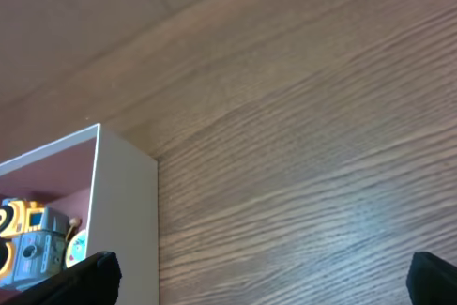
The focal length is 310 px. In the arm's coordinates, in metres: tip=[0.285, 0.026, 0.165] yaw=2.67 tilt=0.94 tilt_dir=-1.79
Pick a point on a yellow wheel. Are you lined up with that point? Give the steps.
Yellow wheel: pixel (0, 217)
Going straight down, the gripper lands at: (331, 296)
Gap right in the picture ≈ -0.344 m
Gap up in the picture ≈ 0.080 m
Picture right, in the arm's axes = (cos(yaw), sin(yaw)) = (cos(2.67), sin(2.67)) = (-0.891, 0.454)
Picture up, in the arm's axes = (-sin(yaw), cos(yaw)) = (-0.454, -0.891)
Move = gap right · picture right + gap up · picture up = -0.344 · (-0.891, 0.454) + 0.080 · (-0.454, -0.891) = (0.270, -0.227) m
New position = tip + move = (0.285, 0.026) + (0.270, -0.227) = (0.555, -0.201) m
Length of the move = √(0.270² + (-0.227)²) = 0.353 m
Lined up (within 0.02 m)? 0.353 ≥ 0.02, so no
